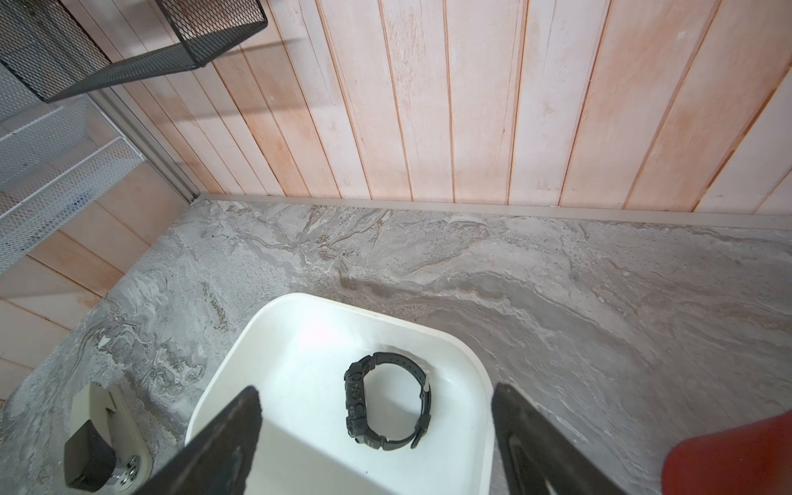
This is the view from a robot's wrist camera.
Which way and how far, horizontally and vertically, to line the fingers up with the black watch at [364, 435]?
left: 1.4 cm, down: 14.4 cm
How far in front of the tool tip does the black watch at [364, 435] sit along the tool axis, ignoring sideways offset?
7.5 cm
